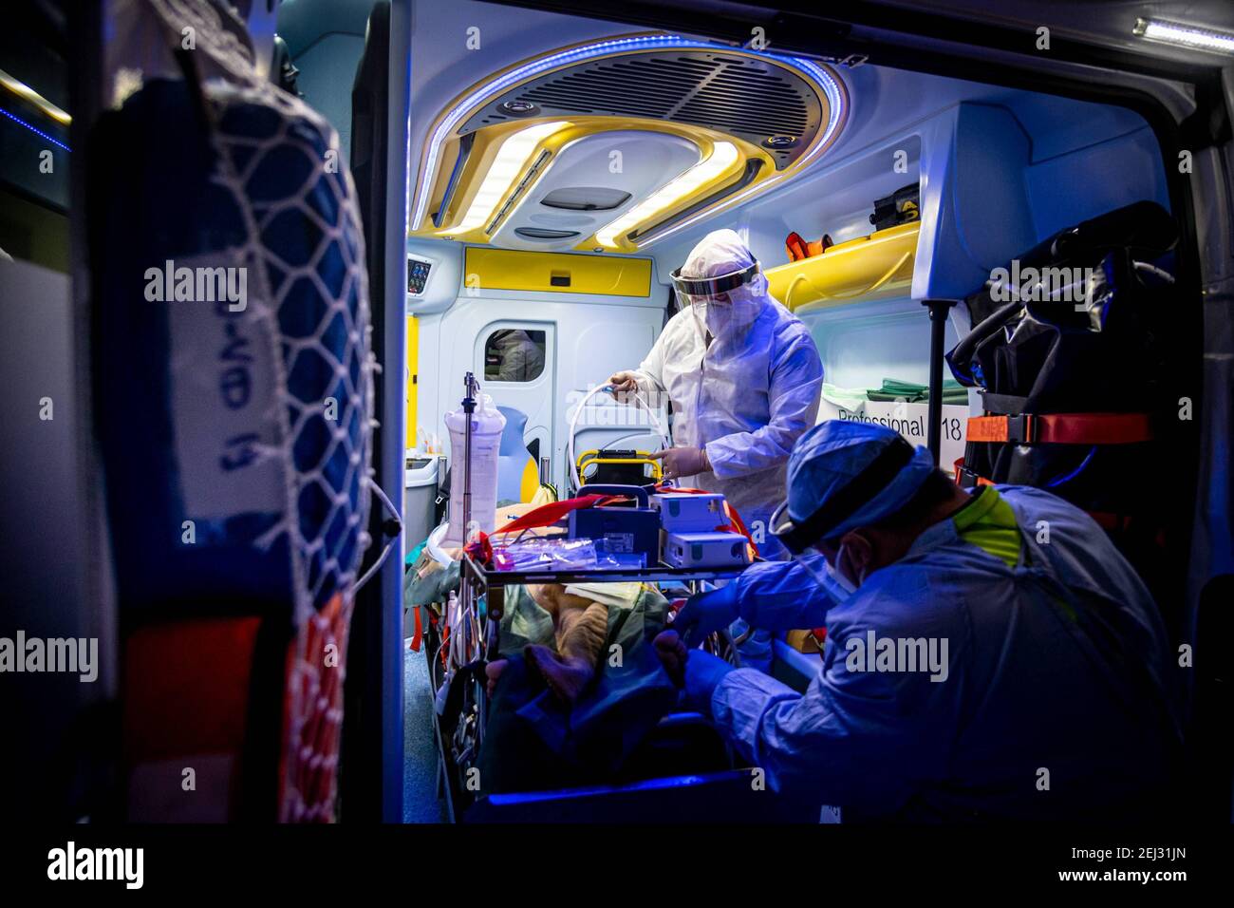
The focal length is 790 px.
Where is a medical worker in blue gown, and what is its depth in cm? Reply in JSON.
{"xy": [941, 648], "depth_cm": 115.3}
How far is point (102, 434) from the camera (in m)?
0.858
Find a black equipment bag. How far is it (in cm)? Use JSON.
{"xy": [1075, 367], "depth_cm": 152.3}
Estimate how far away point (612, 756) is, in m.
1.278
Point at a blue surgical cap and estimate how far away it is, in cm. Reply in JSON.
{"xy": [844, 464], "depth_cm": 127.6}
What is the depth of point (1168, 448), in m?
1.546
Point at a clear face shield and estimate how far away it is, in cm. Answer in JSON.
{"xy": [717, 299], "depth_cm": 225.3}
